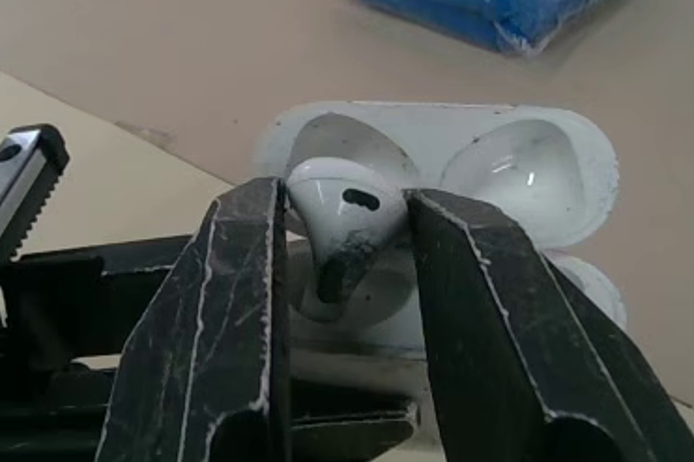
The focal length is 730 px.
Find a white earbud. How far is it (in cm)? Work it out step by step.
Pixel: (348, 208)
Endpoints: (310, 240), (401, 229)
Apparent size = √((401 - 310)² + (240 - 229)²) = 92 px
Physical size ≈ 1.3 cm
Distance = focal length · physical size / apparent size = 730 · 1.3 / 92 = 10.3 cm
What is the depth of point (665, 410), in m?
0.061
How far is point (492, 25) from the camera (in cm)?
40.9
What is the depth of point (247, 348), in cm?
6.2
